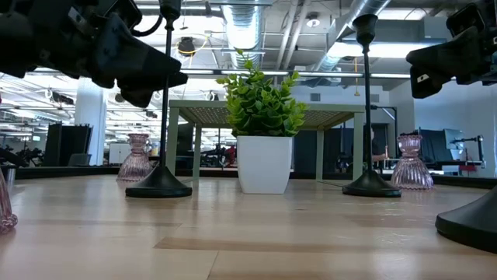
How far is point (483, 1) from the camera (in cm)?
34.8
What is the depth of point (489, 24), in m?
0.344
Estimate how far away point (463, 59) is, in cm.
34.0
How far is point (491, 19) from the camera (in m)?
0.343
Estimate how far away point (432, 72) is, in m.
0.360
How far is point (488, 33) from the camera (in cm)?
33.7
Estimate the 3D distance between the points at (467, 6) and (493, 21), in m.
0.039
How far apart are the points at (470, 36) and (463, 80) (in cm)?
6.9
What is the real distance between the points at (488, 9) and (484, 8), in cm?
0.4
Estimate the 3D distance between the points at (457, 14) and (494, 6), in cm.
4.4
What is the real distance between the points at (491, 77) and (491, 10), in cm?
8.8
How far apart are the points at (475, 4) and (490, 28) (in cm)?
4.0
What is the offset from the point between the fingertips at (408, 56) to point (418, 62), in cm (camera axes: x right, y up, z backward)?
1.2, -1.0, 0.3
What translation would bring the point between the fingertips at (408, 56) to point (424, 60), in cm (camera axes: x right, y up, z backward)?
1.6, -0.8, 0.8
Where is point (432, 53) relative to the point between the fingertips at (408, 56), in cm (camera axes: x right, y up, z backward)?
2.7, 0.1, 1.0
